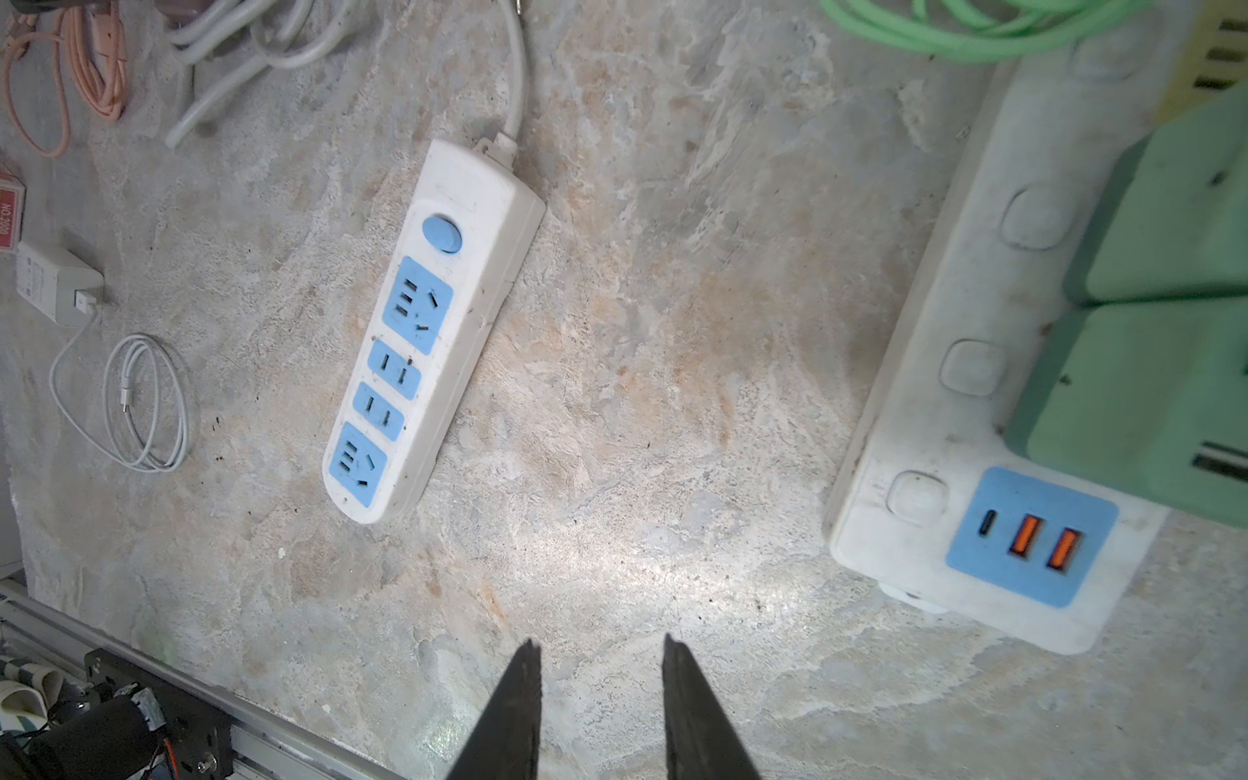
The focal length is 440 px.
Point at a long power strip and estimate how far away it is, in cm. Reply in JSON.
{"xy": [474, 212], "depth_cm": 19.9}
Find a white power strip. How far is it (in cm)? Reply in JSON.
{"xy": [981, 534], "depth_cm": 14.4}
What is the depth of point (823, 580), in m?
0.191
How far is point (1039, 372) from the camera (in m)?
0.130
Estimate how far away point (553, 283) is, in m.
0.221
